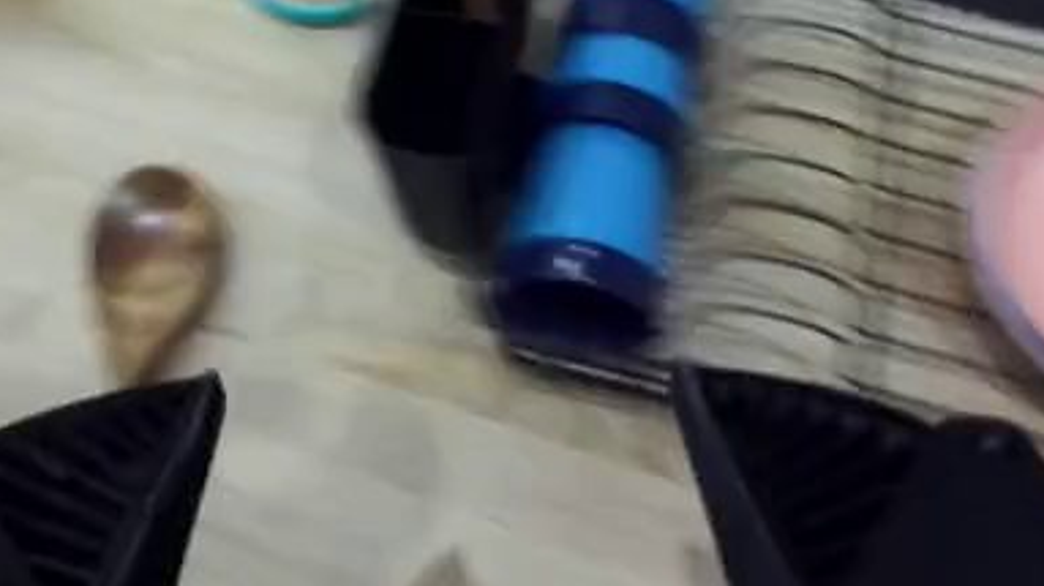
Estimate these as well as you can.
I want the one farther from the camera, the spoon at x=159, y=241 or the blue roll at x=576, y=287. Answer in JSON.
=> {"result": "spoon"}
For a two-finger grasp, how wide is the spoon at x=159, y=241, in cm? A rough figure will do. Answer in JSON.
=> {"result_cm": 7}
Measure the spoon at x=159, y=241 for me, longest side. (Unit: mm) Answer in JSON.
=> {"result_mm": 104}
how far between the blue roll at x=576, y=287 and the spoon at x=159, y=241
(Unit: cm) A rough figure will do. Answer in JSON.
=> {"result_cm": 22}
